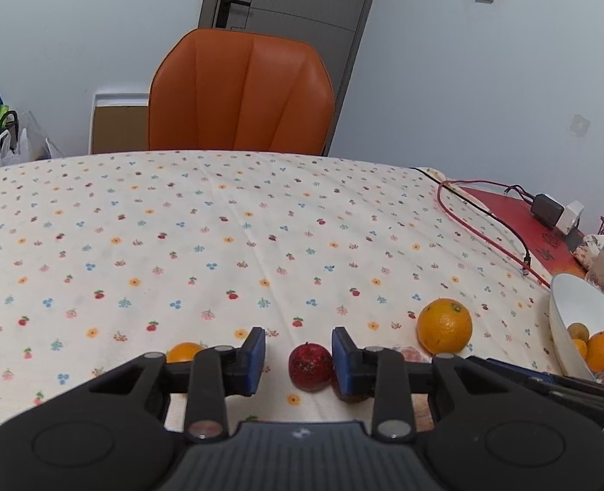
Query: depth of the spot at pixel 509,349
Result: Around 0.217 meters.
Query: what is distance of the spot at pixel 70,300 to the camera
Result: Around 0.166 meters.
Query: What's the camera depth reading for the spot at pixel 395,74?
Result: Around 1.351 meters.
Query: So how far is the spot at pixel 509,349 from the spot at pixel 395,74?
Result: Around 1.481 meters.
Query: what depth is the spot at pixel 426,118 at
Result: Around 1.205 meters.
